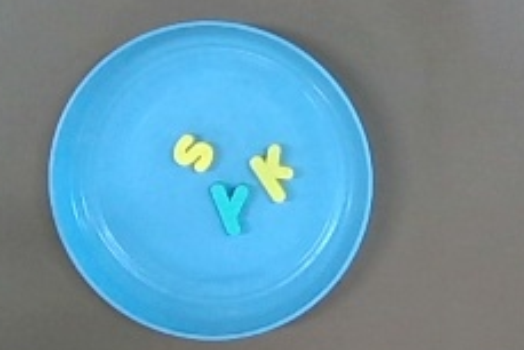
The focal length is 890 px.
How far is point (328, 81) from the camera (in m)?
0.536
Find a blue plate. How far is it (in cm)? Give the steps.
Location: (115, 239)
Edge pixels: (46, 180), (374, 180)
Span in pixels = 374 − 46 = 328 px
Physical span ≈ 20.0 cm
Depth = focal length × physical span ÷ span in pixels = 890 × 20.0 ÷ 328 = 54.3 cm
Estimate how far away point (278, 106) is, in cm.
55.4
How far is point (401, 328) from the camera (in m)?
0.578
